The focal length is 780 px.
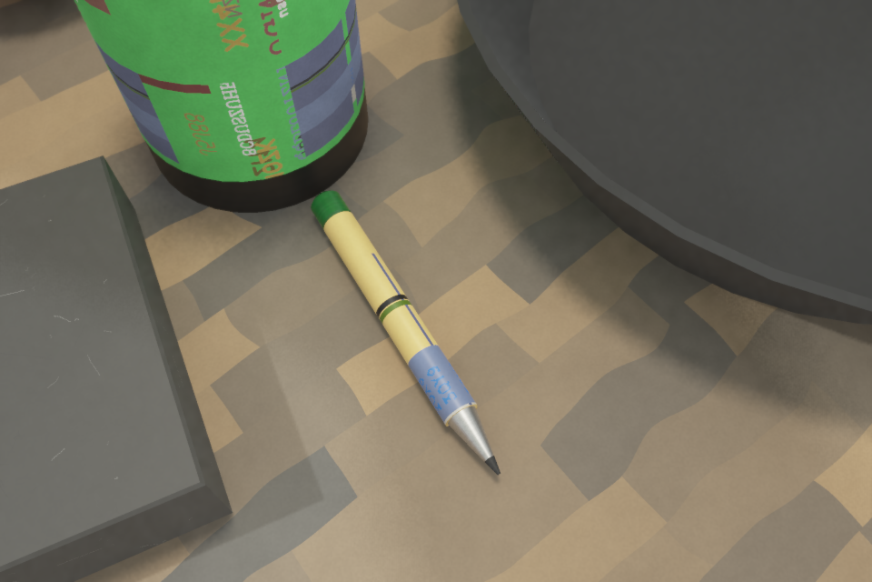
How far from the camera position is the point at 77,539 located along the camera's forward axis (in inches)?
6.18

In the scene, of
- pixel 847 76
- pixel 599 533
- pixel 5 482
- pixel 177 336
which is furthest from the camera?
pixel 847 76

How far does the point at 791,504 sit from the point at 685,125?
11.2 centimetres

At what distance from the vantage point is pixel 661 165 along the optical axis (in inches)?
8.99

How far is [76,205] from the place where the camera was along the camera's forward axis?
19.5 cm

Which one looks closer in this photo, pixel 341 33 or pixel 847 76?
pixel 341 33

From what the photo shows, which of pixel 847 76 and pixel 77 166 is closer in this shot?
pixel 77 166

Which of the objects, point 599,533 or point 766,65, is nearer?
point 599,533

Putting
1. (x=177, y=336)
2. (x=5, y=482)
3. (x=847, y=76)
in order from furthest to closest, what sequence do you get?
(x=847, y=76) → (x=177, y=336) → (x=5, y=482)

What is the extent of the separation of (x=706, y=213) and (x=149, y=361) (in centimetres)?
15.2

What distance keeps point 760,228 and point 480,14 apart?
9.7cm

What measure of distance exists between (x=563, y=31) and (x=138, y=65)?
0.14 metres

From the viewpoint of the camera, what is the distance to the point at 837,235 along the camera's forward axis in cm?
21.7

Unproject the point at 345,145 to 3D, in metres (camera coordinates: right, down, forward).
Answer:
(-0.026, -0.041, 0.224)

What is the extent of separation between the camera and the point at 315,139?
209 mm

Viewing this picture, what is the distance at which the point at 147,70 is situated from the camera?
17.9cm

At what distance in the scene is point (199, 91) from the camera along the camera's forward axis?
0.18 meters

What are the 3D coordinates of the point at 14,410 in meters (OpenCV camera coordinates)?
(-0.091, 0.026, 0.169)

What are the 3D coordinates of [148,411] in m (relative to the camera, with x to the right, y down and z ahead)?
(-0.062, 0.026, 0.169)

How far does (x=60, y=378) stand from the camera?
172 millimetres

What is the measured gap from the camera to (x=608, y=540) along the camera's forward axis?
0.18 meters

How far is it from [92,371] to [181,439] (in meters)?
0.03

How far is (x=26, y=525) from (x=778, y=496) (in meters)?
0.17
